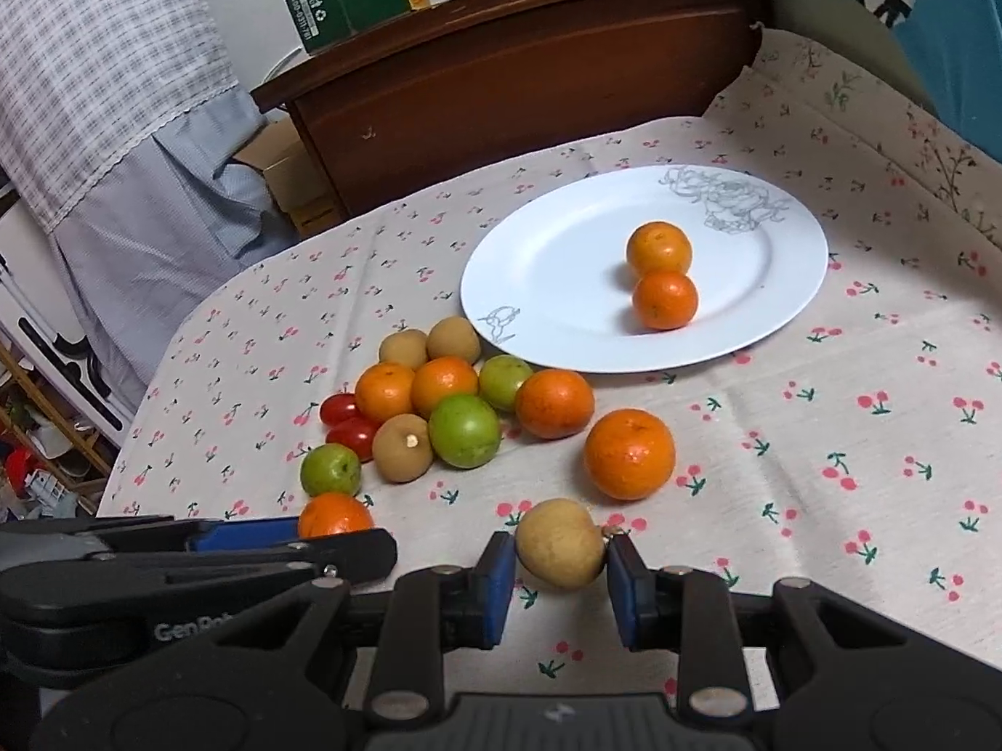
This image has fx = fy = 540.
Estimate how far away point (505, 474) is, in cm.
22.0
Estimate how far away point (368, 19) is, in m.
0.35
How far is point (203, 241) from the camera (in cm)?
56.4
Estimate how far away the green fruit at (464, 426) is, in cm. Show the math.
Real size ≈ 3.0 cm
Opposite edges: (464, 394), (464, 468)
Apparent size = 468 − 394 = 74 px
Distance from the camera = focal length × real size / apparent size = 540 × 3.0 / 74 = 21.9 cm
